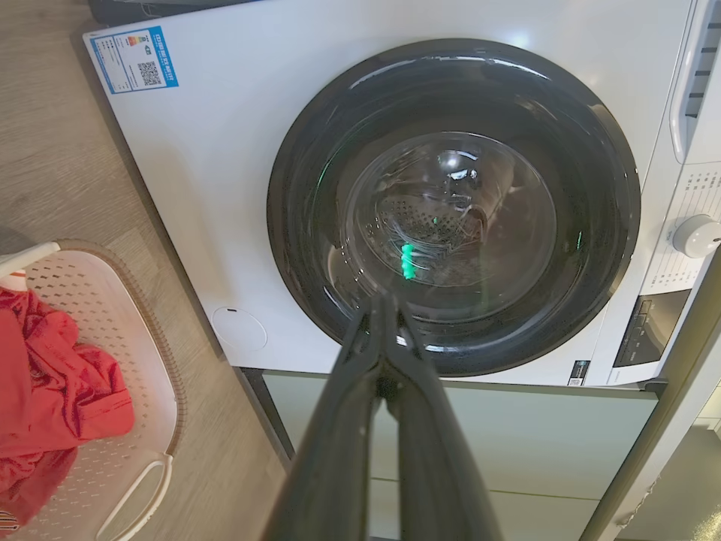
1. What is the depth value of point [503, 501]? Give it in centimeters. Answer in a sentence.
Looking through the camera, point [503, 501] is about 91.7 cm away.
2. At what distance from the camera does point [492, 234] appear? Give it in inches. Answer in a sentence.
Point [492, 234] lies at roughly 19.7 in from the camera.
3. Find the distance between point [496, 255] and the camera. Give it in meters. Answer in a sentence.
The depth of point [496, 255] is 0.514 m.
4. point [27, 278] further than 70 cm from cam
nope
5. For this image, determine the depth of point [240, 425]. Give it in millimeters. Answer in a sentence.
Point [240, 425] lies at roughly 900 mm from the camera.
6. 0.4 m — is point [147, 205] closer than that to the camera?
nope
